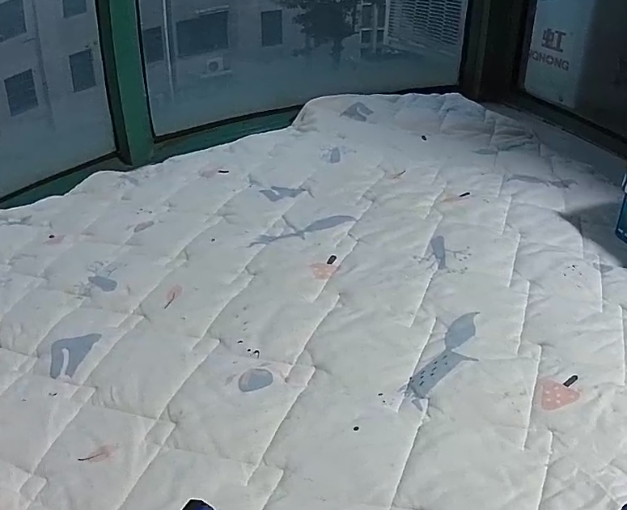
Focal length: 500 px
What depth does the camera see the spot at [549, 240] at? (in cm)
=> 43.2 centimetres
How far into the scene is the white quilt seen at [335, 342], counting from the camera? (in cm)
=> 33.7 centimetres
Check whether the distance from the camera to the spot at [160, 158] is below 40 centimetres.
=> no
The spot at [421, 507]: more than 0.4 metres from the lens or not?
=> no
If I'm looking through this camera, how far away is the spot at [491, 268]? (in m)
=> 0.397 metres
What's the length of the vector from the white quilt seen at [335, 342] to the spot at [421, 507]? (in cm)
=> 13.7 centimetres
